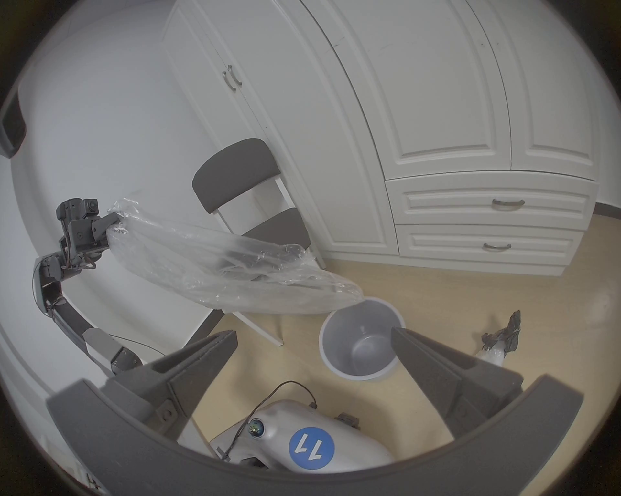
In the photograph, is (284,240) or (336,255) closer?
(284,240)

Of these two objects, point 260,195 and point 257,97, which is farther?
point 260,195

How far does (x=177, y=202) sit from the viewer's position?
2.609 feet

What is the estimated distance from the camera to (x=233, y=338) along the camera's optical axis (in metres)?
0.085

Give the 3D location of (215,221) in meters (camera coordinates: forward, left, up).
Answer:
(0.988, 0.608, 0.179)

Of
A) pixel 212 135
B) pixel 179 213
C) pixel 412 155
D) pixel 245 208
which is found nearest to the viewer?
pixel 412 155

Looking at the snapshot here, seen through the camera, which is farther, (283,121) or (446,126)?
(283,121)

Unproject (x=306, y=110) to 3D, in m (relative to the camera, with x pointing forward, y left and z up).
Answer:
(0.461, 0.014, 0.460)

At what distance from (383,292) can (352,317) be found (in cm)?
27.8

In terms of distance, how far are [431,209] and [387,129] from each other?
0.297m

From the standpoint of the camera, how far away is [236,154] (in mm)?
604

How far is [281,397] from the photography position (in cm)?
52.8

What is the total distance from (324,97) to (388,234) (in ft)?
1.841

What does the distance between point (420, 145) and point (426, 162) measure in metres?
0.054

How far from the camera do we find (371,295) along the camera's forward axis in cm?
72.2

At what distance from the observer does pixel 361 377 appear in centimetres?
30.7

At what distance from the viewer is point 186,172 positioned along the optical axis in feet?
2.605

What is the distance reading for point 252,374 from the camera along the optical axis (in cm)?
65.3

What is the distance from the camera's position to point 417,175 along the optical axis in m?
0.439

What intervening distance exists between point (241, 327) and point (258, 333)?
162 mm

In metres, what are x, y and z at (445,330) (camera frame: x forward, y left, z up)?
(0.458, -0.477, -0.289)

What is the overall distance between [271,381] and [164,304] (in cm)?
77.2

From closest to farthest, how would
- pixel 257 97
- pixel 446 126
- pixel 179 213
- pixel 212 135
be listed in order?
pixel 446 126
pixel 257 97
pixel 212 135
pixel 179 213
